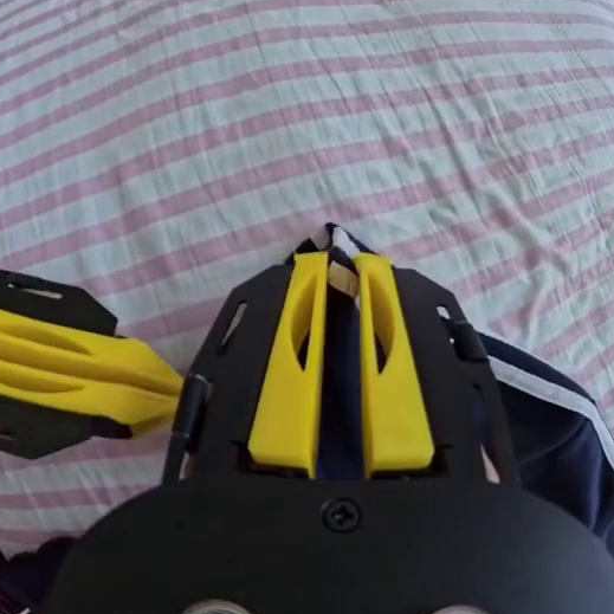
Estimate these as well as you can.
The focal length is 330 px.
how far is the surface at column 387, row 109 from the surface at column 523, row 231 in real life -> approx 123 mm
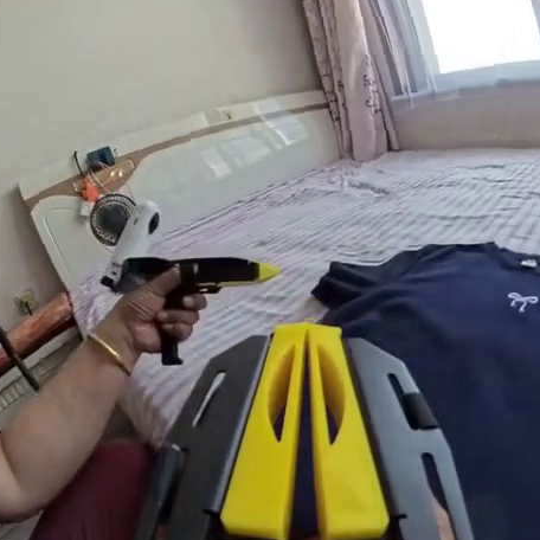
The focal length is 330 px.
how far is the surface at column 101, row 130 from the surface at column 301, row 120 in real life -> approx 1134 mm
